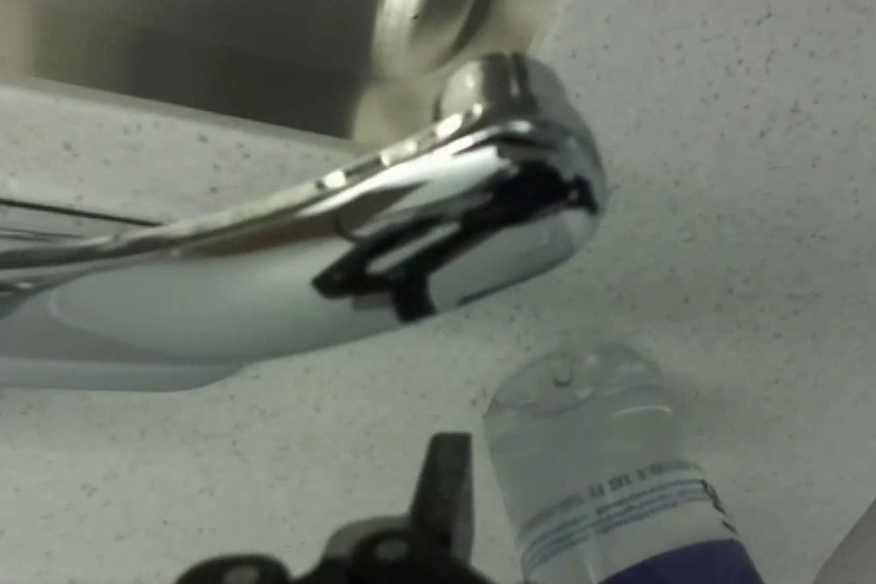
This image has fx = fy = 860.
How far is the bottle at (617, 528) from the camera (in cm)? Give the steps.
Real size: about 7.5 cm
Edge pixels: (522, 575), (709, 484)
Size in the image = sqrt((709 - 522)^2 + (575 - 484)^2) = 208 px
Distance from the camera = focal length * real size / size in the image = 860 * 7.5 / 208 = 31.0 cm
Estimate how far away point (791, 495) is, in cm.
42.9
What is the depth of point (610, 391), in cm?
33.3
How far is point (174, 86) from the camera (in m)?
0.251
